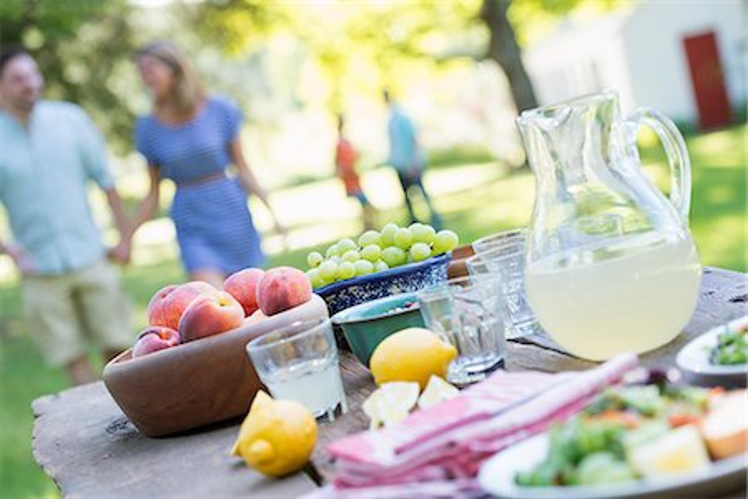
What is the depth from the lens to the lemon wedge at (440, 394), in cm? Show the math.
Edges: (418, 407), (459, 390)
Real size across the view ≈ 5.5 cm
Size in the image = √((459 − 418)² + (407 − 390)²) = 44 px
Focal length ≈ 1230 px
Distance from the camera = focal length × real size ÷ size in the image = 1230 × 5.5 ÷ 44 = 153.8 cm
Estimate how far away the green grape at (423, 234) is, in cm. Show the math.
Edges: (410, 230), (435, 230)
Real size across the view ≈ 4.4 cm
Size in the image = 435 − 410 = 25 px
Distance from the camera = focal length × real size ÷ size in the image = 1230 × 4.4 ÷ 25 = 216.5 cm
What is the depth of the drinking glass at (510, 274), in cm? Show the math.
Edges: (494, 234), (509, 339)
Real size across the view ≈ 16.8 cm
Size in the image = √((509 − 494)² + (339 − 234)²) = 106 px
Distance from the camera = focal length × real size ÷ size in the image = 1230 × 16.8 ÷ 106 = 194.9 cm
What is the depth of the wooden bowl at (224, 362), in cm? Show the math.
Edges: (104, 383), (327, 315)
Real size across the view ≈ 36.2 cm
Size in the image = √((327 − 104)² + (383 − 315)²) = 233 px
Distance from the camera = focal length × real size ÷ size in the image = 1230 × 36.2 ÷ 233 = 191.1 cm
